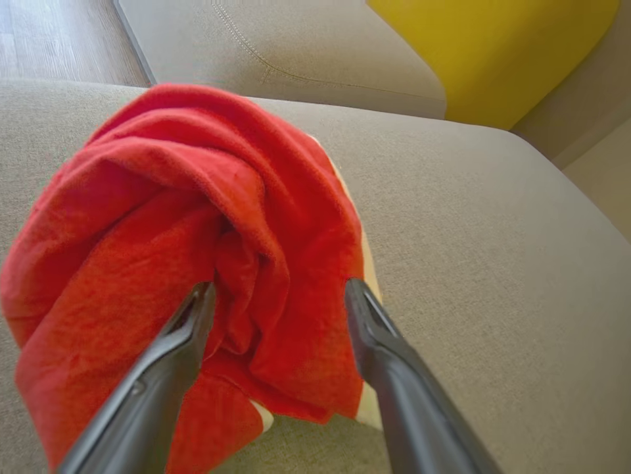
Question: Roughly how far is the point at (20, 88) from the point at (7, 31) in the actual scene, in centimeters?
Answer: About 83.4 centimeters.

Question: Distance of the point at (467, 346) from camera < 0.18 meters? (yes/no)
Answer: No.

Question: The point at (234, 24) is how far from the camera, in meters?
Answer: About 0.504 meters.

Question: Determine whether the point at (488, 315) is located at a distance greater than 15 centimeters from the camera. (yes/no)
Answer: Yes.

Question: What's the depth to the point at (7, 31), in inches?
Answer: About 27.8 inches.

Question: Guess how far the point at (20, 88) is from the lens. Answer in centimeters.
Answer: About 22.5 centimeters.

